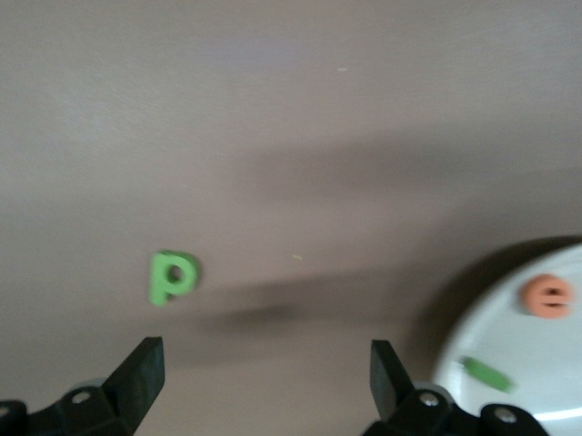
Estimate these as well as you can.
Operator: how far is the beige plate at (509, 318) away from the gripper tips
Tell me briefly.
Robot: It's 149 mm.
